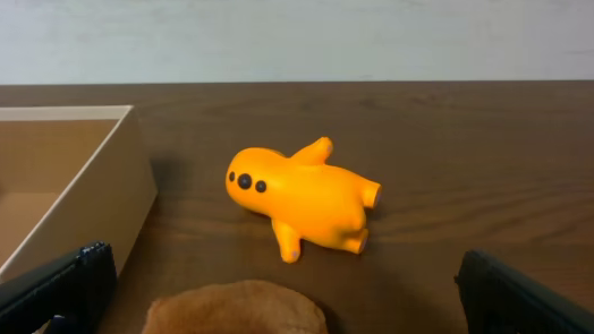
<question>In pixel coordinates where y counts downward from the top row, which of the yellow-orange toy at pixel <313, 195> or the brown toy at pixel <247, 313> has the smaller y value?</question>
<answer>the yellow-orange toy</answer>
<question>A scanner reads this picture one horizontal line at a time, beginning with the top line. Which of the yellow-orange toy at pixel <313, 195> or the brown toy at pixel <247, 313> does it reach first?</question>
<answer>the yellow-orange toy</answer>
